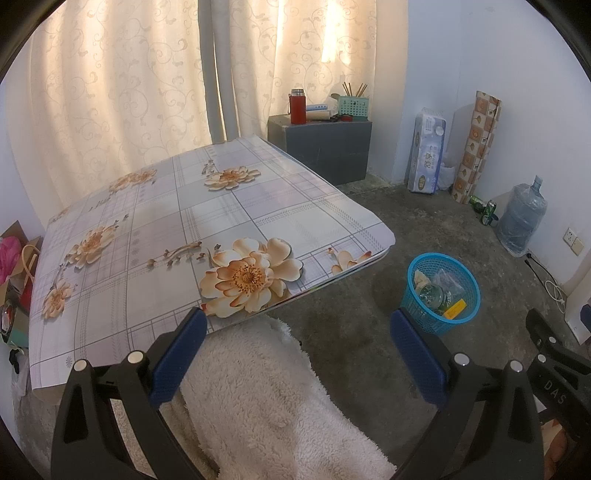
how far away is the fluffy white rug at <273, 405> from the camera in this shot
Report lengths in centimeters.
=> 15.6 centimeters
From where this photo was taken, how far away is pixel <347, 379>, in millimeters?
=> 566 millimeters
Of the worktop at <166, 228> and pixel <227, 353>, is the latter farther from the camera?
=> No
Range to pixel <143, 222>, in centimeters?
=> 32.6 centimeters
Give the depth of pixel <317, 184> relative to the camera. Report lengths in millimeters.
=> 391 millimeters
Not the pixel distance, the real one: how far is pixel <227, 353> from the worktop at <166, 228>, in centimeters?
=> 22.5 centimeters
